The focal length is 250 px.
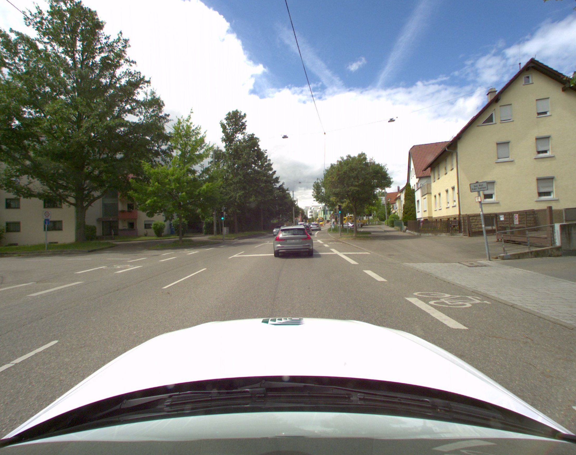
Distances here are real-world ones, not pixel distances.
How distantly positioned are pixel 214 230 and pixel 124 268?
31293 millimetres

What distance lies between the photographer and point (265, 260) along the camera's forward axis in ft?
35.8

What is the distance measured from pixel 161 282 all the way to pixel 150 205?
1411 centimetres

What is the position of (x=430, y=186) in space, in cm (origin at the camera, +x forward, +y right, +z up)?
(3036, 1660, 479)

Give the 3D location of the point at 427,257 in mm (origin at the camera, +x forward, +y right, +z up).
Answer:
(10822, 5766, -1212)

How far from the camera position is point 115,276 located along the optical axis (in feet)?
28.5

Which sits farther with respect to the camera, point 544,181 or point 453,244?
point 544,181

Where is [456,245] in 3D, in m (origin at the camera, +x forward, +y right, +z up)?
(14.53, 9.34, -0.98)

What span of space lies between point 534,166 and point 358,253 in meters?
17.2

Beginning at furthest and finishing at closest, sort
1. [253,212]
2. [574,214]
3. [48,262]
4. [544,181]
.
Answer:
[253,212]
[544,181]
[48,262]
[574,214]

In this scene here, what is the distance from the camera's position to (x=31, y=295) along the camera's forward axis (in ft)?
20.5

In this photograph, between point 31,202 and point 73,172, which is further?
point 31,202

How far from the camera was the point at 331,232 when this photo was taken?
1412 inches

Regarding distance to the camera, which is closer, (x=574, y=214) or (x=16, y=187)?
(x=574, y=214)

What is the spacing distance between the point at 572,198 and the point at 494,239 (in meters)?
8.42

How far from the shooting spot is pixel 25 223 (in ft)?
94.1

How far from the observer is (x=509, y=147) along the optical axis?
19.8 metres

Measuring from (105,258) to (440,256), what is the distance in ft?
55.9

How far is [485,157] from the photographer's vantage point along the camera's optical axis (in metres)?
20.2

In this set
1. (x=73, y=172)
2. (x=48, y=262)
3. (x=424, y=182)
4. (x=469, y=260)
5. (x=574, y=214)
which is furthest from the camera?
(x=424, y=182)

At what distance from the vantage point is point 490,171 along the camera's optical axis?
20.1 metres

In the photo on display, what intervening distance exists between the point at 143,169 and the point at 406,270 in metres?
21.2

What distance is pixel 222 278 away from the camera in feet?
24.3
